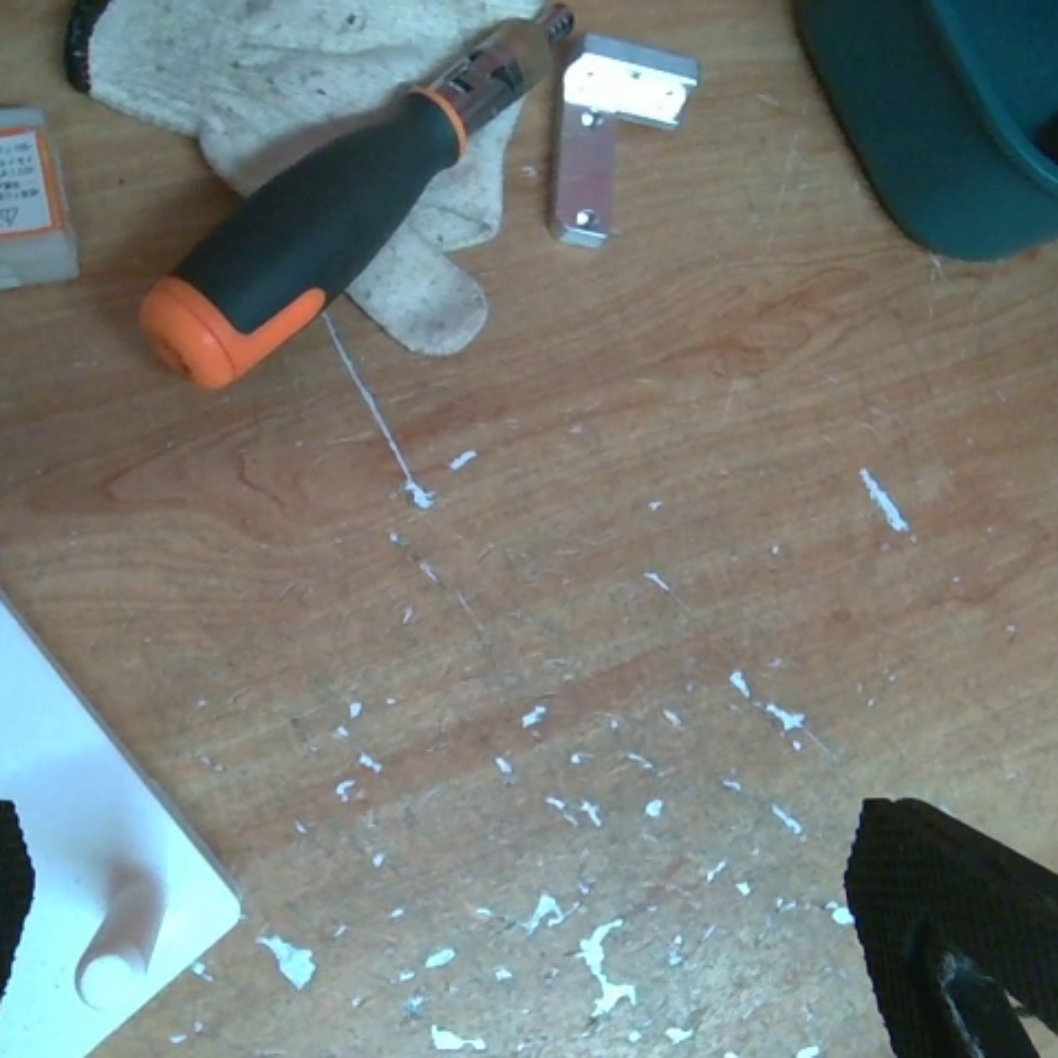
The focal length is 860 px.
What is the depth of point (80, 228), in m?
0.268
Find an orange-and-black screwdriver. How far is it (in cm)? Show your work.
Location: (316, 232)
Edges: (329, 141), (402, 224)
Size in pixels = sqrt((402 - 329)^2 + (224 - 141)^2) = 111 px
Physical size: about 3.2 cm
Depth = focal length * physical size / size in pixels = 860 * 3.2 / 111 = 24.8 cm
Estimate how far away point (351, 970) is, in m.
0.247
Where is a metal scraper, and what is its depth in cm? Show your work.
Location: (602, 133)
Edges: (589, 247), (634, 45)
Size in pixels = sqrt((634 - 589)^2 + (247 - 45)^2) = 207 px
Physical size: about 7.2 cm
Depth = focal length * physical size / size in pixels = 860 * 7.2 / 207 = 29.9 cm
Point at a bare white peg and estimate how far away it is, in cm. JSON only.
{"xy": [117, 937], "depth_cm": 17.6}
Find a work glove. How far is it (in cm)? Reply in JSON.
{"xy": [305, 89], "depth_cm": 27.7}
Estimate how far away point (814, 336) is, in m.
0.318
